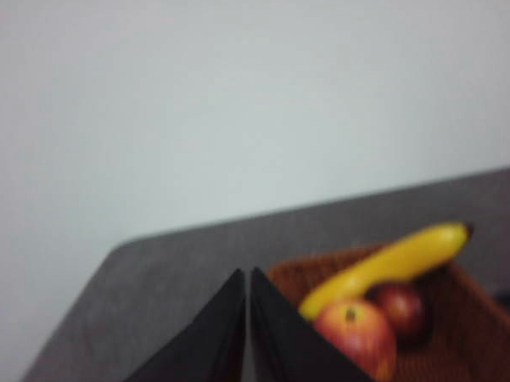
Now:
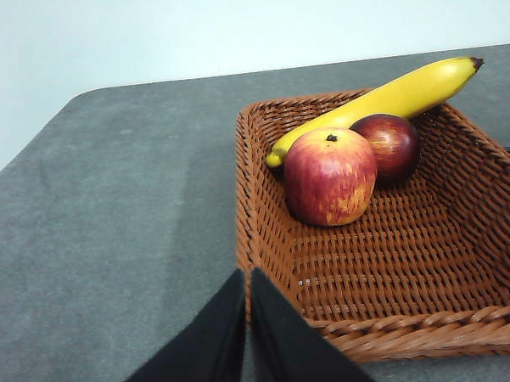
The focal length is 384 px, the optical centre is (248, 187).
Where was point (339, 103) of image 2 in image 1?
[353, 261]
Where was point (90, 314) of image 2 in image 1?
out of view
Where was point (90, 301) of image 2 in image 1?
out of view
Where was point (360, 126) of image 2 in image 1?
[374, 293]
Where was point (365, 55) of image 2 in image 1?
[371, 191]
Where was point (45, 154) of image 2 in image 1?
[88, 317]
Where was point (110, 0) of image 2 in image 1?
[146, 167]
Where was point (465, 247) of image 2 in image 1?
out of view
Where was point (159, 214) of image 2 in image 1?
out of view
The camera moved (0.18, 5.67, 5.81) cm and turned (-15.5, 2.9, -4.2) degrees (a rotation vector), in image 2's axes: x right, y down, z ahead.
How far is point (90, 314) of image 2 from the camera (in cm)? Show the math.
Match in image 1: out of view, so can't triangulate
Depth by eye ~ 26.6 cm
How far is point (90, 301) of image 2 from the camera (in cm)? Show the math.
Match in image 1: out of view, so can't triangulate
Depth by eye ~ 27.6 cm
